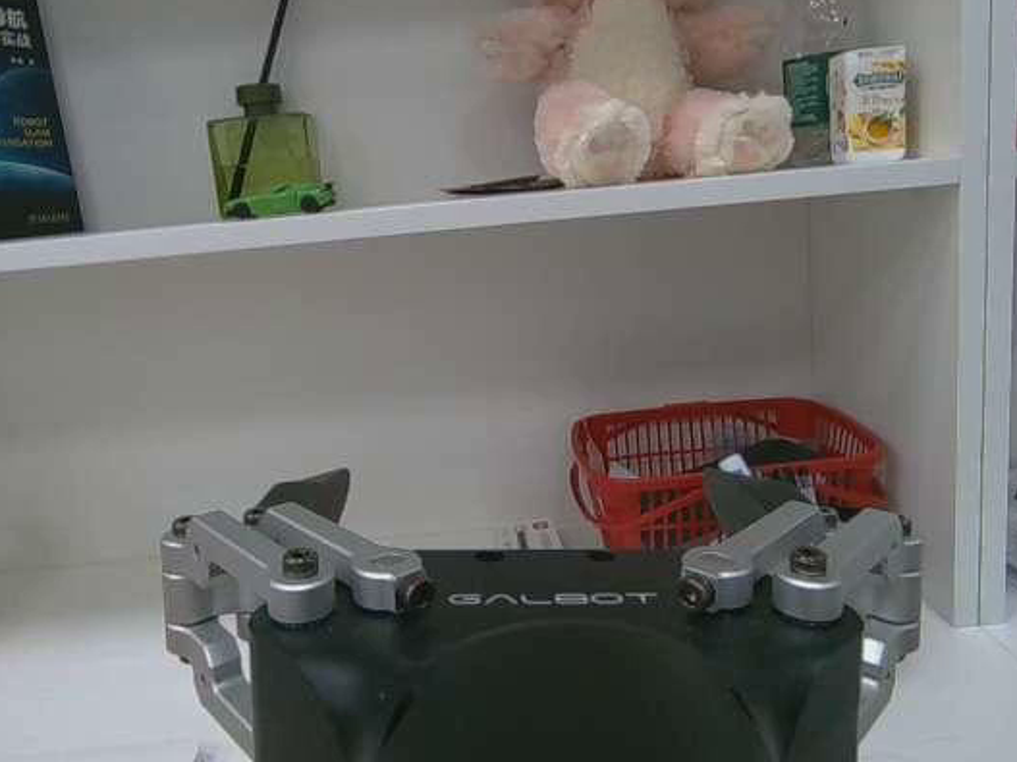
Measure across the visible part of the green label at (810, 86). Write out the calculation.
True size ≈ 5.2 cm
Opposite edges: (810, 56), (810, 126)
Size in pixels = 126 - 56 = 70 px
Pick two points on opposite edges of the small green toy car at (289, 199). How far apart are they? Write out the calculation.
True size ≈ 7.9 cm
Opposite edges: (226, 205), (335, 196)
Size in pixels = sqrt((335 - 226)^2 + (205 - 196)^2) = 109 px
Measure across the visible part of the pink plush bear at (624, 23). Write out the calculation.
True size ≈ 22.1 cm
Opposite edges: (486, 36), (757, 11)
Size in pixels = sqrt((757 - 486)^2 + (36 - 11)^2) = 272 px
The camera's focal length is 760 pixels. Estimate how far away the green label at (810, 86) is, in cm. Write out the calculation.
Depth = focal length * true size / size in pixels = 760 * 5.2 / 70 = 56.5 cm
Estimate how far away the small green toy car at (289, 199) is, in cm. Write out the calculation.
Depth = focal length * true size / size in pixels = 760 * 7.9 / 109 = 55.1 cm
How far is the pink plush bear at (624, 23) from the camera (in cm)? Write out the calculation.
Depth = focal length * true size / size in pixels = 760 * 22.1 / 272 = 61.8 cm
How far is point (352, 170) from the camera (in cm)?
72.5
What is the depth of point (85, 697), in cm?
56.9
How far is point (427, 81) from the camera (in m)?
0.710
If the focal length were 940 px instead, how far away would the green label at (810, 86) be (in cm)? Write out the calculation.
Depth = focal length * true size / size in pixels = 940 * 5.2 / 70 = 69.8 cm
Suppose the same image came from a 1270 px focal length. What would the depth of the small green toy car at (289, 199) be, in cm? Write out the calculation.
Depth = focal length * true size / size in pixels = 1270 * 7.9 / 109 = 92.0 cm
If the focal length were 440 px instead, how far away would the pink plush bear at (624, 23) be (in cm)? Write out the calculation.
Depth = focal length * true size / size in pixels = 440 * 22.1 / 272 = 35.8 cm
